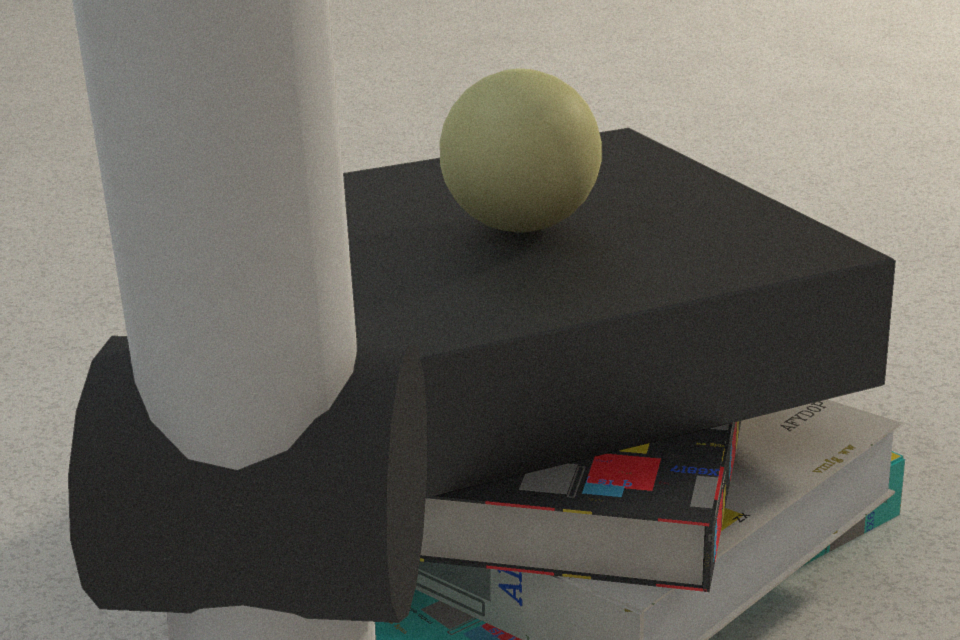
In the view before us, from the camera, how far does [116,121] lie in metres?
0.332

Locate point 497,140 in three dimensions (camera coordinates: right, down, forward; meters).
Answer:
(0.006, -0.060, 0.554)

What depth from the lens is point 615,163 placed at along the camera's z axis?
2.161 feet

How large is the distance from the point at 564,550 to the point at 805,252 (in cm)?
13.8

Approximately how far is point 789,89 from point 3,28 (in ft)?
2.256

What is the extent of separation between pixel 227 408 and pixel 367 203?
10.53 inches

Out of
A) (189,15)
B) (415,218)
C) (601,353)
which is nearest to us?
(189,15)

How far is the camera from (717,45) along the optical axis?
1.354 meters

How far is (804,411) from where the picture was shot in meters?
0.614

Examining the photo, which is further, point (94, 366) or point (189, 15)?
point (94, 366)

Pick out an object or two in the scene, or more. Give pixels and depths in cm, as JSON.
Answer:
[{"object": "ball", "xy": [520, 150], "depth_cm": 55.3}]

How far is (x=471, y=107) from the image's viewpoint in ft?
1.844

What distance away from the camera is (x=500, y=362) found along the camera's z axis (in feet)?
1.650

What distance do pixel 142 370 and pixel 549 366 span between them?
0.572 feet

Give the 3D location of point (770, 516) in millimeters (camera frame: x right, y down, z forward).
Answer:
(95, 64, 543)

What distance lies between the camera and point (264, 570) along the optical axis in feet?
1.223

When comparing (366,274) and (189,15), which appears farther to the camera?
(366,274)

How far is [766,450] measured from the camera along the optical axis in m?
0.586
